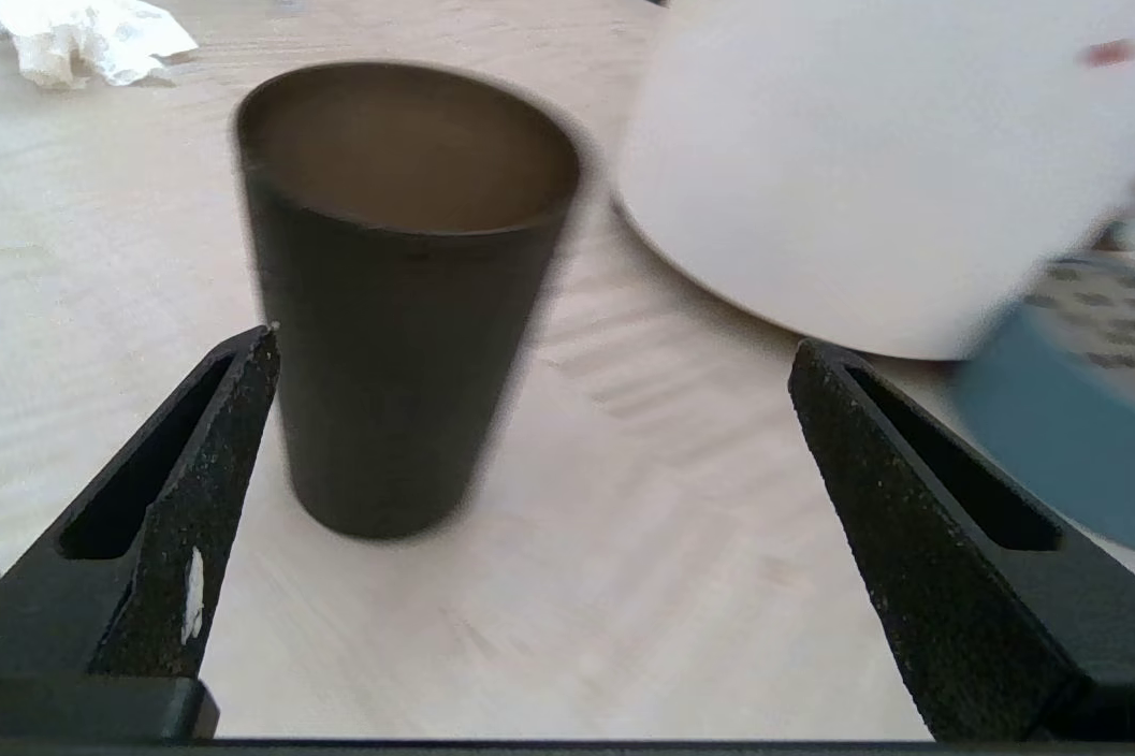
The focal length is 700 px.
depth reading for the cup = 15.3 cm.
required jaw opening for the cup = 7.0 cm.
